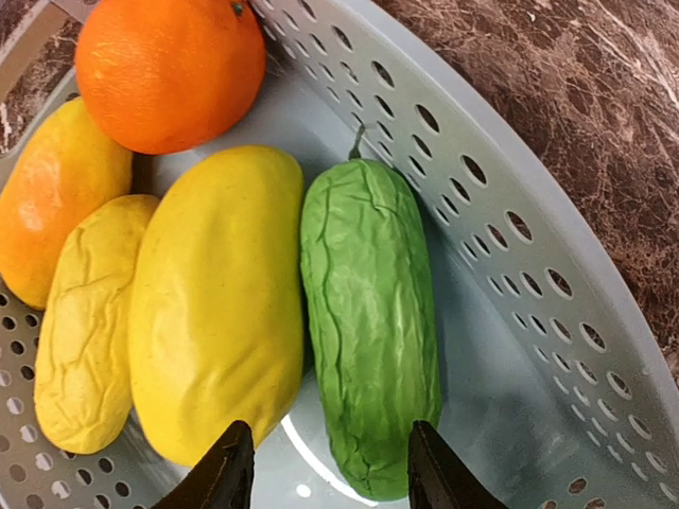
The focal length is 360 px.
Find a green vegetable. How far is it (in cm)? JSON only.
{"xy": [366, 275], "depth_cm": 10.1}
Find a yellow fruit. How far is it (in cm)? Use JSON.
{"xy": [83, 398], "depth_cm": 11.2}
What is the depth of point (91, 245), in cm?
11.9
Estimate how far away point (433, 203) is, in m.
0.112
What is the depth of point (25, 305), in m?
0.152
